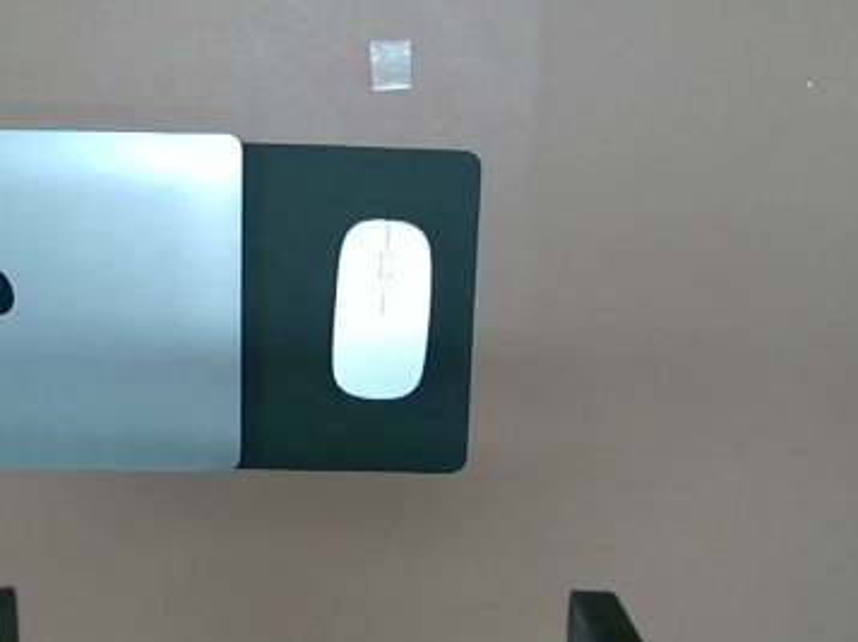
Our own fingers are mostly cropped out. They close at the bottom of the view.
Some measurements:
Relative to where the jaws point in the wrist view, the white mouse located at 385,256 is 1.1 inches up.
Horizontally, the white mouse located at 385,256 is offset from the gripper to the right.
